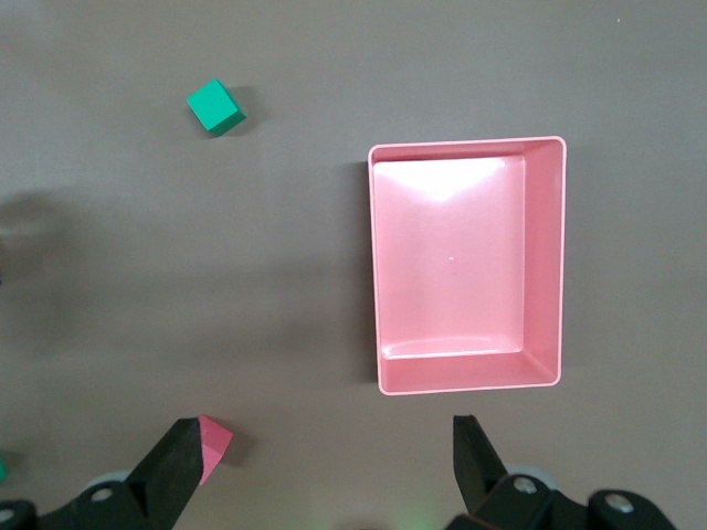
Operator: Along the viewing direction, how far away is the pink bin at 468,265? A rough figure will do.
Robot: 634 millimetres.
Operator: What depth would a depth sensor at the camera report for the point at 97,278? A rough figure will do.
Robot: 634 millimetres.
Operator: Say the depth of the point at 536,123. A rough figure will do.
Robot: 599 millimetres.
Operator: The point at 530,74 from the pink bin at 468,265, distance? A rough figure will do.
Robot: 279 millimetres.
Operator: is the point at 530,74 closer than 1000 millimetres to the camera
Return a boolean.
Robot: True
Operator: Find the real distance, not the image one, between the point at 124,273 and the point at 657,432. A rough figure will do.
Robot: 871 millimetres.
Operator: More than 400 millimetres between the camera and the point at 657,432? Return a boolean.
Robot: True
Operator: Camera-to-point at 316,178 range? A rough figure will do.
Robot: 611 millimetres.
